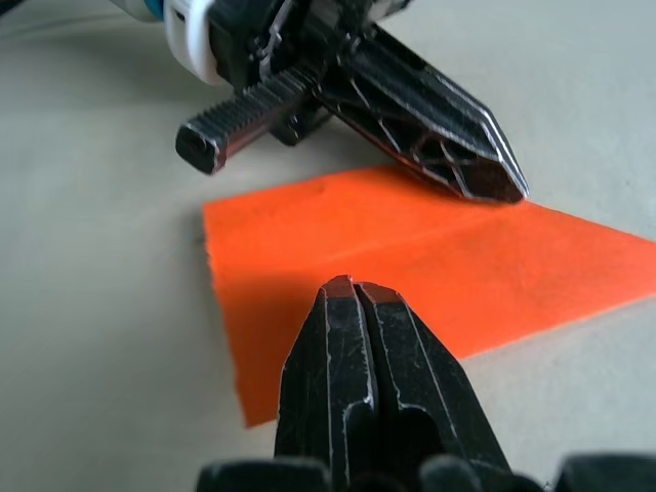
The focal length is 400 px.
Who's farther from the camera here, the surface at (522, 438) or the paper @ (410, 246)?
The paper @ (410, 246).
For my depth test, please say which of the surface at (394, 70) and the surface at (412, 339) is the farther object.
The surface at (394, 70).
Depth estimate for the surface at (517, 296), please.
4.6 inches.
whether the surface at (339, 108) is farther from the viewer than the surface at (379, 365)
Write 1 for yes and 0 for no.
1
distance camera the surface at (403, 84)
4.9 inches.
